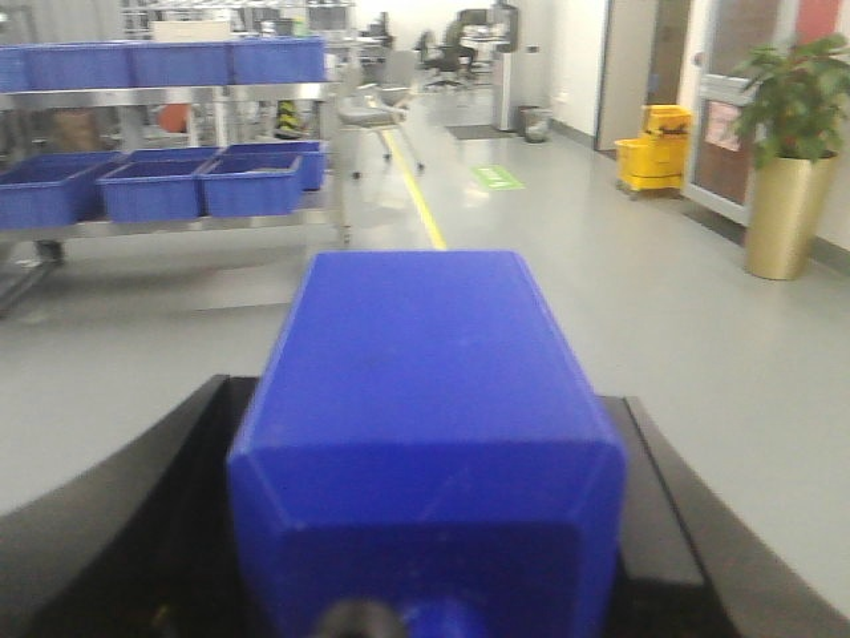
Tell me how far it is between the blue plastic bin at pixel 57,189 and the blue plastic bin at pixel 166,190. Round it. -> 15 inches
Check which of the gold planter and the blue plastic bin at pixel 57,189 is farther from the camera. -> the gold planter
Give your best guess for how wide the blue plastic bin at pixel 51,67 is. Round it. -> 6 inches
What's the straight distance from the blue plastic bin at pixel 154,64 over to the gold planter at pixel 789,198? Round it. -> 100 inches
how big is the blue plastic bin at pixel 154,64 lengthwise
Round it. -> 13 inches
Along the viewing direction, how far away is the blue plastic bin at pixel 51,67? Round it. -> 91 inches
